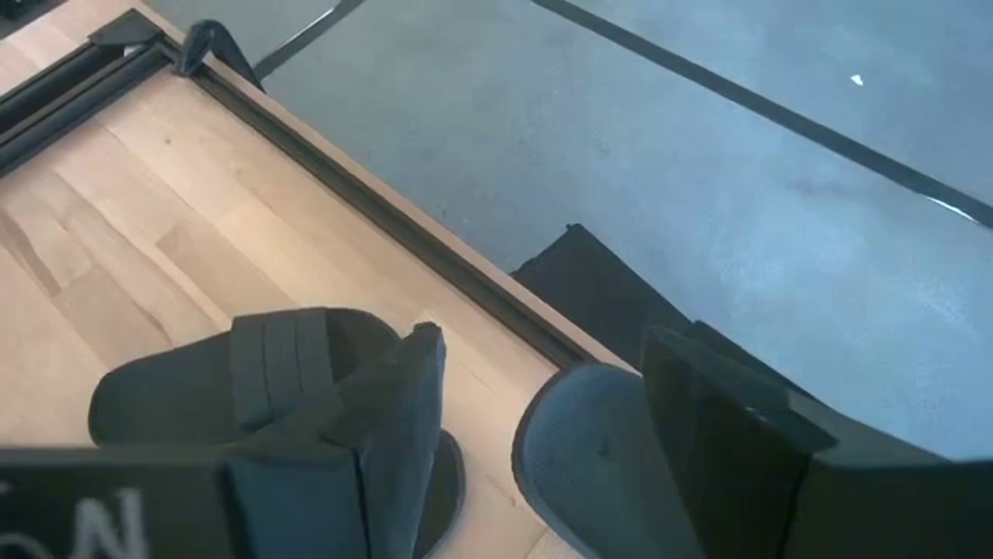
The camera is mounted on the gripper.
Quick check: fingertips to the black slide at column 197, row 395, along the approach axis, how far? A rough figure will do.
23 cm
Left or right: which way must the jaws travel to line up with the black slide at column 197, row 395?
Left
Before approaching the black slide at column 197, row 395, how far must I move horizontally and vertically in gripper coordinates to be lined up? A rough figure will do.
Left by 23 cm, down by 16 cm
